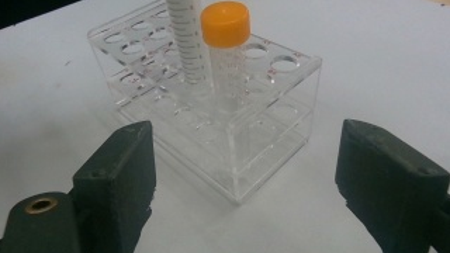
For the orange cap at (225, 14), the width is 2.0 cm.
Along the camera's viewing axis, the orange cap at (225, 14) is 12.6 cm out.
